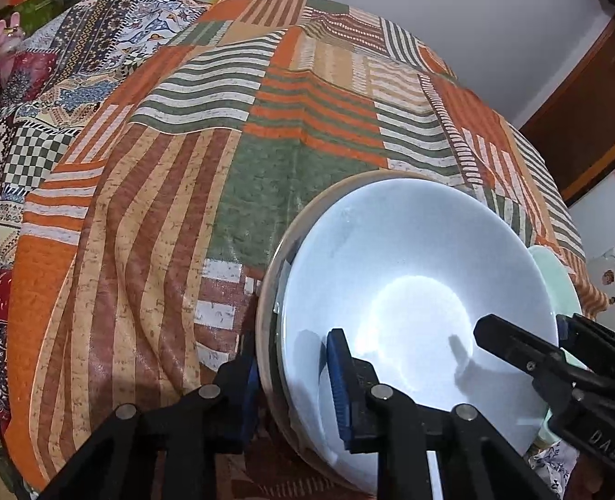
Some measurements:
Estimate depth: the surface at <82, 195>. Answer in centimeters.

Looks like 16.8 centimeters.

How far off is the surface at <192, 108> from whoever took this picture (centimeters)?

Looks like 19.7 centimeters.

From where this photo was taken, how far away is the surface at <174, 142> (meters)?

Its depth is about 0.177 meters.

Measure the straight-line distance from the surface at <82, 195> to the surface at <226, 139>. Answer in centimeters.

About 12.7 centimeters.

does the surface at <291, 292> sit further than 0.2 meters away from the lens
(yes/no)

No

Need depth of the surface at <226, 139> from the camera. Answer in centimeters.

Roughly 17.9 centimeters from the viewpoint.

